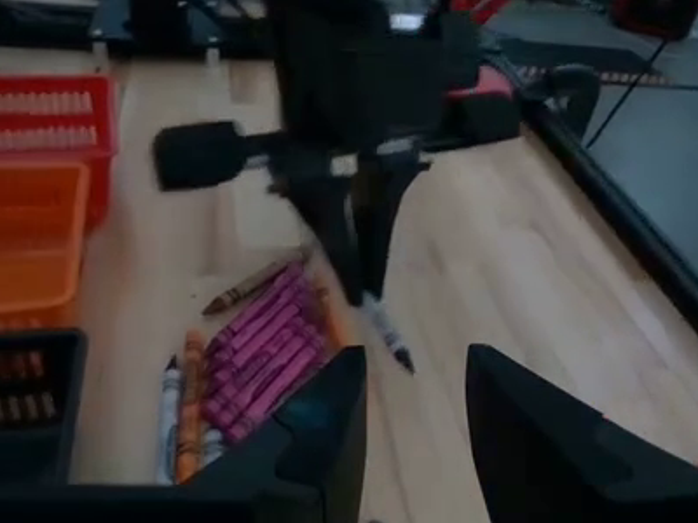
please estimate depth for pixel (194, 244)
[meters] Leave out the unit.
0.370

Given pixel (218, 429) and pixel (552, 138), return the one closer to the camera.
pixel (218, 429)

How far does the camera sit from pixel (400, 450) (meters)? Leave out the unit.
0.275

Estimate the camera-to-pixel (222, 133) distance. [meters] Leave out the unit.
0.252

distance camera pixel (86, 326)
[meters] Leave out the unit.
0.308

